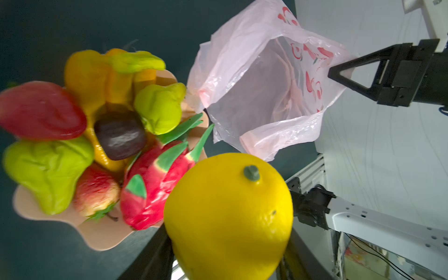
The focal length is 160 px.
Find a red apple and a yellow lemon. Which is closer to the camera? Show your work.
Red apple: at (41, 111), depth ≈ 14.4 cm
Yellow lemon: at (228, 218), depth ≈ 6.2 cm
Compare the depths: 6.2 < 14.4
Answer: yellow lemon
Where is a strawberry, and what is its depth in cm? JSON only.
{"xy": [96, 191], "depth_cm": 19.5}
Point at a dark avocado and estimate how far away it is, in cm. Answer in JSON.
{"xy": [119, 134], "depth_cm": 18.8}
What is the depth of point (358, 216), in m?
0.342
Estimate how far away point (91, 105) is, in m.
0.192
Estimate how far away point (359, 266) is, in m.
0.679
